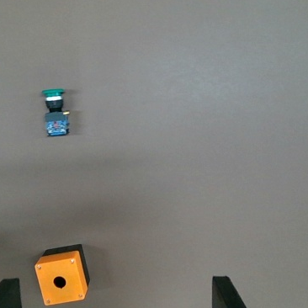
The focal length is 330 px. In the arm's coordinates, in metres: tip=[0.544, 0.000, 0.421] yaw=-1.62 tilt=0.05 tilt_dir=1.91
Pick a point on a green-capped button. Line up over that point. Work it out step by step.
Green-capped button: at (54, 113)
Going straight down, the gripper lands at: (141, 165)
Offset right in the image ≈ -0.145 m
Offset up in the image ≈ 0.093 m
Image right, in the arm's axes = (cos(yaw), sin(yaw)) = (cos(-1.62), sin(-1.62)) = (-0.049, -0.999)
Image up, in the arm's axes = (-sin(yaw), cos(yaw)) = (0.999, -0.049)
Move = offset right · image right + offset up · image up = -0.145 · (-0.049, -0.999) + 0.093 · (0.999, -0.049) = (0.100, 0.140) m
Goal = tip + move = (0.544, 0.000) + (0.100, 0.140) = (0.644, 0.140) m
Distance to move = √(0.100² + 0.140²) = 0.172 m
Lined up to begin with (within 0.02 m)? 0.172 ≥ 0.02, so no
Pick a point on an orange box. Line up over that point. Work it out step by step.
Orange box: at (60, 277)
Going straight down, the gripper lands at: (141, 165)
Offset right in the image ≈ -0.142 m
Offset up in the image ≈ -0.188 m
Image right, in the arm's axes = (cos(yaw), sin(yaw)) = (cos(-1.62), sin(-1.62)) = (-0.049, -0.999)
Image up, in the arm's axes = (-sin(yaw), cos(yaw)) = (0.999, -0.049)
Move = offset right · image right + offset up · image up = -0.142 · (-0.049, -0.999) + (-0.188) · (0.999, -0.049) = (-0.181, 0.151) m
Goal = tip + move = (0.544, 0.000) + (-0.181, 0.151) = (0.363, 0.151) m
Distance to move = √((-0.181)² + 0.151²) = 0.236 m
Lined up to begin with (within 0.02 m)? 0.236 ≥ 0.02, so no
